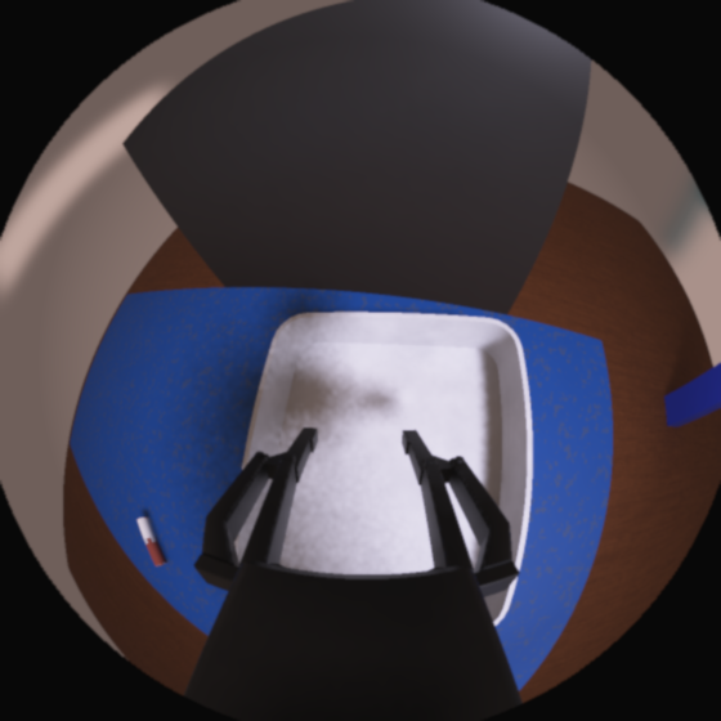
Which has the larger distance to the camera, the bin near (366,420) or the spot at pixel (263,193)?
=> spot at pixel (263,193)
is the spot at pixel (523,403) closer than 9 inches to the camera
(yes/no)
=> Yes
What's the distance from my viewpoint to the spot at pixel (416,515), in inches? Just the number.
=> 6.6
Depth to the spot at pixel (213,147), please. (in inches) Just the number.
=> 12.7
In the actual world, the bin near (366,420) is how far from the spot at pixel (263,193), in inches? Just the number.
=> 23.7
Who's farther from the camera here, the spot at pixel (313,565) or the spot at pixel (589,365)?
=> spot at pixel (589,365)
